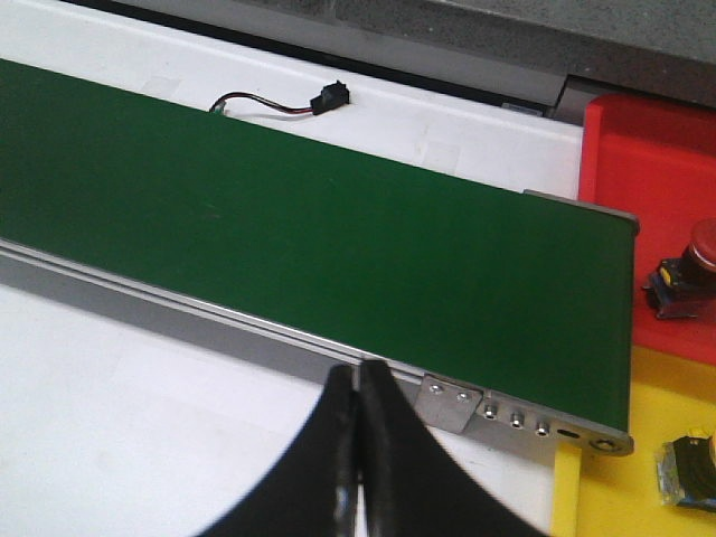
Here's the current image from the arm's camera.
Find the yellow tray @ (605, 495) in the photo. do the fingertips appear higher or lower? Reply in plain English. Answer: The fingertips are higher in the photo.
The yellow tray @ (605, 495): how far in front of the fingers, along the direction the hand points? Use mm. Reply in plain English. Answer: Moving straight along its axis, the tool tip reaches the level of the yellow tray @ (605, 495) after 167 mm.
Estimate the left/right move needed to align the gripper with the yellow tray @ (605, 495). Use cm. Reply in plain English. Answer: To be in line with the yellow tray @ (605, 495), the fingertips should slide 14.8 cm to the right.
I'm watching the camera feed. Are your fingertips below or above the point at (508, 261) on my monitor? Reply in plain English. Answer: In the 2D image, the fingertips are below the point at (508, 261).
